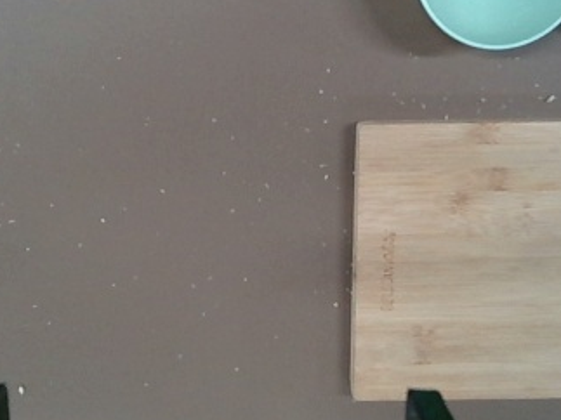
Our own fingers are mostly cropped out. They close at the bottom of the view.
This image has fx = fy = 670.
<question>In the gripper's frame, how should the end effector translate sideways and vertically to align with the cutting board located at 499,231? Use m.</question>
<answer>right 0.205 / down 0.039</answer>
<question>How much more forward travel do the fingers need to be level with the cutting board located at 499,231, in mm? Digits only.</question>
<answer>362</answer>
